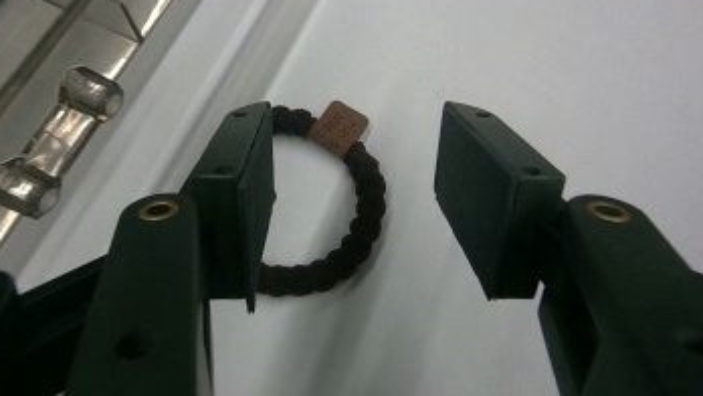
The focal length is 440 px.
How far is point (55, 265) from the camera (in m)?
0.128
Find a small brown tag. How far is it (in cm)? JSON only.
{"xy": [342, 126], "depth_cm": 14.1}
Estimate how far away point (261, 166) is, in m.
0.091
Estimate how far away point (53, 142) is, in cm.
9.6
